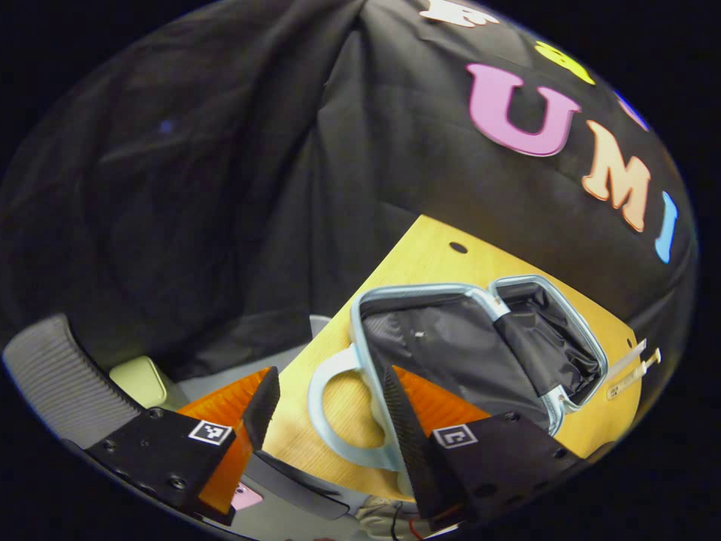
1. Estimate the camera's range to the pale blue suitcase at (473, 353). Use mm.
259 mm.
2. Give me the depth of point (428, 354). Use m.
0.254 m.
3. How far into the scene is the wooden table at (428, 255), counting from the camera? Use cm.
54.5 cm.
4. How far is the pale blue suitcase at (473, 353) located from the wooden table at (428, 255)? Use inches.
12.8 in.
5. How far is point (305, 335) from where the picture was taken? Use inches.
41.7 in.
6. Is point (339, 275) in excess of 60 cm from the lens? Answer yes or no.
Yes.
